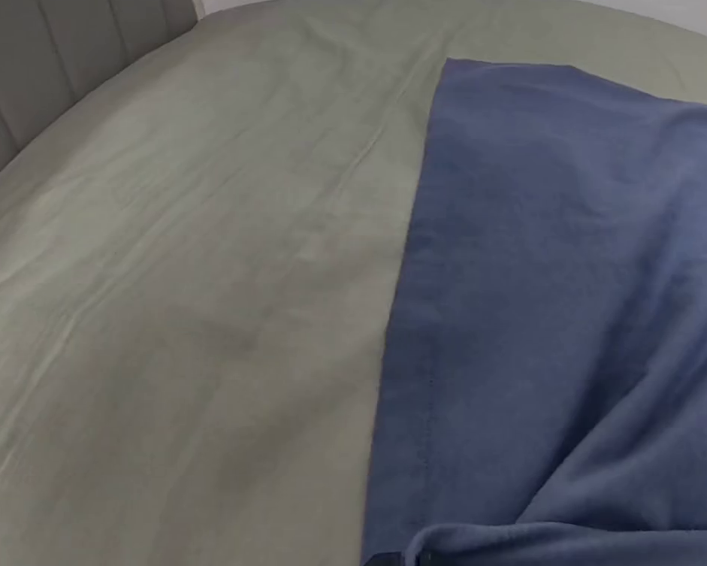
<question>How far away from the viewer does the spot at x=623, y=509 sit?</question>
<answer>about 0.103 meters</answer>
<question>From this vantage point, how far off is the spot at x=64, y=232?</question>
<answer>about 0.282 meters</answer>
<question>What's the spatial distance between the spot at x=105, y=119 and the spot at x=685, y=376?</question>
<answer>about 0.594 meters</answer>
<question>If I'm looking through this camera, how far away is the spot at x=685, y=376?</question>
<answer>about 0.132 meters</answer>
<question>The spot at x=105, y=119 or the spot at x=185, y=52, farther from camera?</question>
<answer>the spot at x=185, y=52</answer>
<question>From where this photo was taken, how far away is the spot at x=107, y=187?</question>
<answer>about 0.314 meters</answer>
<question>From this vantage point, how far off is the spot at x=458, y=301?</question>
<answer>about 0.175 meters</answer>
